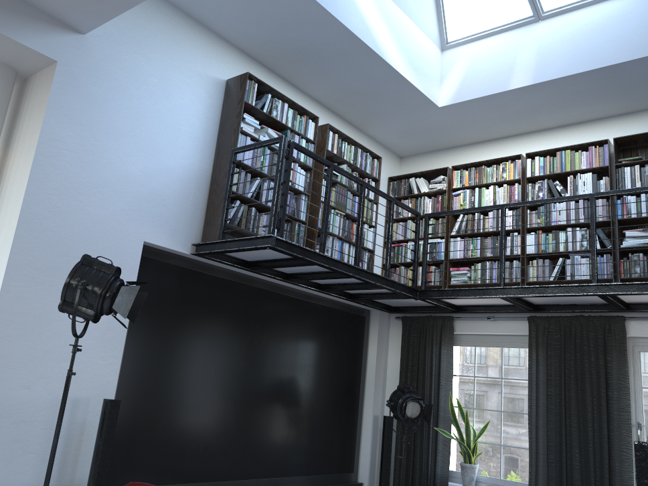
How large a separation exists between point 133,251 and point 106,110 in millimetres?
1107

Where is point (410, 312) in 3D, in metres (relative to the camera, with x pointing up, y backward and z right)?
(-0.84, -7.20, 1.05)

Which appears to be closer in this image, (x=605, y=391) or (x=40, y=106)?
(x=40, y=106)

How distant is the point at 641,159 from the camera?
5781mm

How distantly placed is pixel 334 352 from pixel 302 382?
60 cm

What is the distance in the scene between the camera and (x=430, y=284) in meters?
6.88

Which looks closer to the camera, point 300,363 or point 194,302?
point 194,302

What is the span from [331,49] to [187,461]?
3.90m

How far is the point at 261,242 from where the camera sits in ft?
15.1

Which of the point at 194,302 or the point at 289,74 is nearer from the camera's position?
the point at 194,302

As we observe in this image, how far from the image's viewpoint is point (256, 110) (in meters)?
5.48

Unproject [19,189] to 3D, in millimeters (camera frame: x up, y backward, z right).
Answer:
(374, -4106, -2104)

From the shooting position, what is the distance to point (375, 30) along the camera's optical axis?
219 inches

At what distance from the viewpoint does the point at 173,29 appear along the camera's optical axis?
16.8ft

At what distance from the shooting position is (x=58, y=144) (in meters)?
4.24

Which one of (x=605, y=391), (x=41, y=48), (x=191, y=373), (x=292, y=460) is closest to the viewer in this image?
(x=41, y=48)

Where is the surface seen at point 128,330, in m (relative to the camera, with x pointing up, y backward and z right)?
(-0.69, -4.71, -1.54)

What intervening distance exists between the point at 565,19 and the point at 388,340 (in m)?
4.08

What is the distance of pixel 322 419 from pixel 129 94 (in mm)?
3853

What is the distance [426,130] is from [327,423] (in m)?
3.55

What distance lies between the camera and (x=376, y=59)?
5.66m

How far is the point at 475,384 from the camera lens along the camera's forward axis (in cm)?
667

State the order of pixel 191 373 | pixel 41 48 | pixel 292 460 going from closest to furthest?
pixel 41 48, pixel 191 373, pixel 292 460
